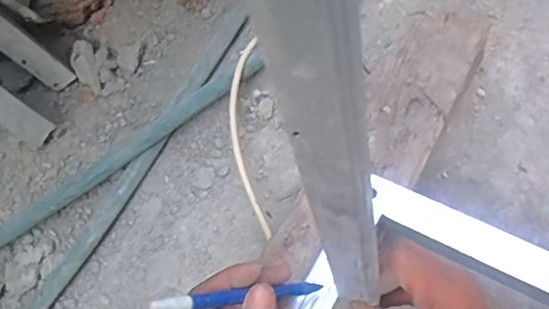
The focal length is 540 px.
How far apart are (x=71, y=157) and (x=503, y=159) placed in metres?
0.45

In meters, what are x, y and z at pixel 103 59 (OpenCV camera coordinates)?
(-0.191, -0.106, 0.607)

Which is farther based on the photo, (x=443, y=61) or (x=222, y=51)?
(x=222, y=51)

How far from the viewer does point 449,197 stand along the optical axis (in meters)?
0.54

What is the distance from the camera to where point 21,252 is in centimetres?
53.8

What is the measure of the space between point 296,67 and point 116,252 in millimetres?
275

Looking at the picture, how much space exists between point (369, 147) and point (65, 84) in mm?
337

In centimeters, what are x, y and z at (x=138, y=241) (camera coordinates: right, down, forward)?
(-13.9, 8.9, 55.3)

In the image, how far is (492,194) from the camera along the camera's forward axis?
541 millimetres

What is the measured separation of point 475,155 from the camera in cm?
55.3

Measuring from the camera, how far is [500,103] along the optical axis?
572 mm

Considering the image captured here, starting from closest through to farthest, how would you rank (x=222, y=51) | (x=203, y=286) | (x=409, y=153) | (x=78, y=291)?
(x=203, y=286) → (x=409, y=153) → (x=78, y=291) → (x=222, y=51)

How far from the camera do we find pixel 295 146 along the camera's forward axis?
572 mm

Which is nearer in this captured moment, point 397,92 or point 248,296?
point 248,296

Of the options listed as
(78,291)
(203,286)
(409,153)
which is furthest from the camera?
(78,291)

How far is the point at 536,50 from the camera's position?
0.60 metres

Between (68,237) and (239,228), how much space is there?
6.78 inches

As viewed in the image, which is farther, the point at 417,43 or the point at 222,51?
the point at 222,51

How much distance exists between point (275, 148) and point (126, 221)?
0.17 meters

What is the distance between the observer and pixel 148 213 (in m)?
0.56

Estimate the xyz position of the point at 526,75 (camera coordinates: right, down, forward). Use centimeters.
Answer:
(27.5, -8.6, 58.1)

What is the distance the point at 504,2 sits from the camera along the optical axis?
0.63 metres

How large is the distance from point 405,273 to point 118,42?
0.43 m
